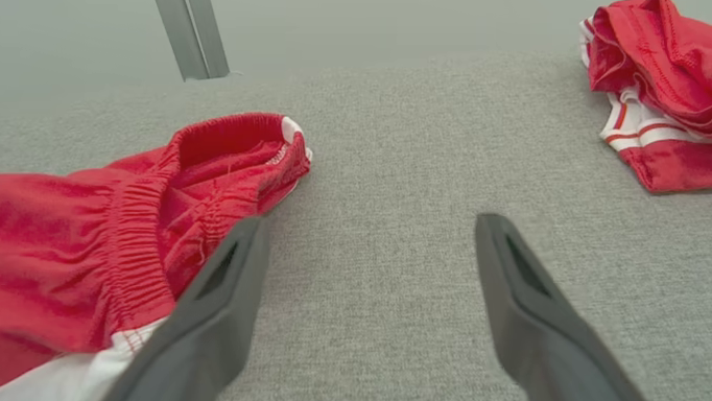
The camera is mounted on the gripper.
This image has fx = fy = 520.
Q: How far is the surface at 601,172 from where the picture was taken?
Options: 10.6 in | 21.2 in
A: 10.6 in
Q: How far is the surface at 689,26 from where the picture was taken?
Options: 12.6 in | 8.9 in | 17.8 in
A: 12.6 in
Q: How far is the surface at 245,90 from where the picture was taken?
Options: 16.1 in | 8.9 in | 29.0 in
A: 16.1 in
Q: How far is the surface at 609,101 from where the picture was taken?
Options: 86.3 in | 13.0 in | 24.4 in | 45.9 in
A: 13.0 in
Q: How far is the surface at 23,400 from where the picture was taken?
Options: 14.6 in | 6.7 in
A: 6.7 in
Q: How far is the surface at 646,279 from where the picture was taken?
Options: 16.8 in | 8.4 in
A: 8.4 in
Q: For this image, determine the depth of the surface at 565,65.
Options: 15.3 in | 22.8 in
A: 15.3 in
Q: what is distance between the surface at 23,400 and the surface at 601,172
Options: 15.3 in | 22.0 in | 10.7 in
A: 10.7 in
